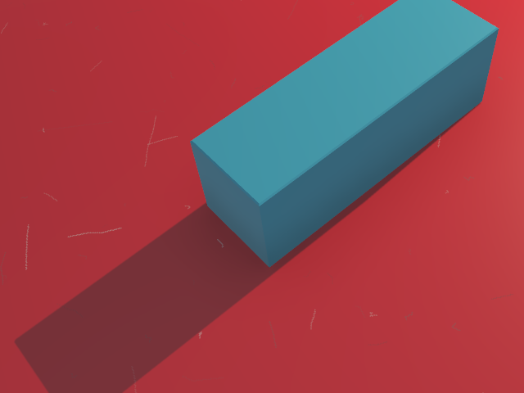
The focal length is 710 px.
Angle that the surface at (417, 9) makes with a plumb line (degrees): 90
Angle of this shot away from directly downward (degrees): 36
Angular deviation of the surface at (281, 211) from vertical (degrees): 0
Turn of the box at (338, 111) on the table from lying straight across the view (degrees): 40
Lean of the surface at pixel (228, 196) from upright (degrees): 0
